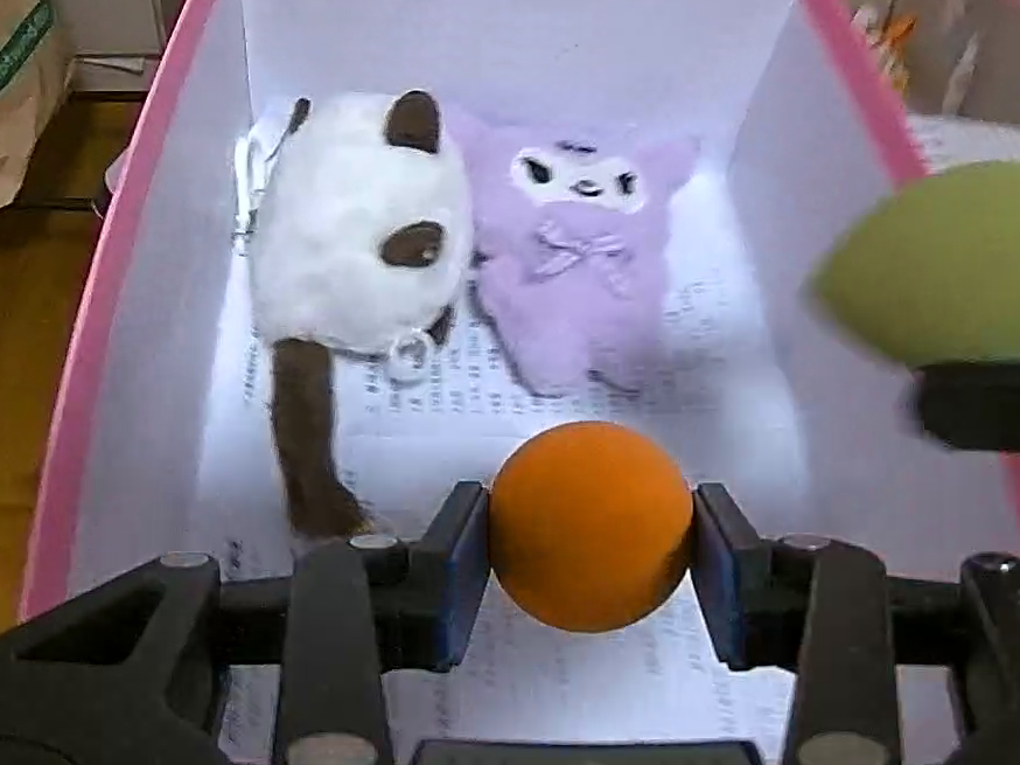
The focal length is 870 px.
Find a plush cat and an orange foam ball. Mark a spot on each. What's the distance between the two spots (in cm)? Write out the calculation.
Plush cat: at (566, 214), depth ≈ 29.2 cm
Orange foam ball: at (592, 509), depth ≈ 13.6 cm
Gap across the image ≈ 6.2 cm
Depth gap = 29.2 − 13.6 = 15.6 cm
Total distance = √(gap across the image² + depth gap²) = √(6.2² + 15.6²) = 16.8 cm
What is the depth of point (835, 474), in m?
0.27
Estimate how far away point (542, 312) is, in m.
0.28
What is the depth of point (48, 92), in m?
0.95
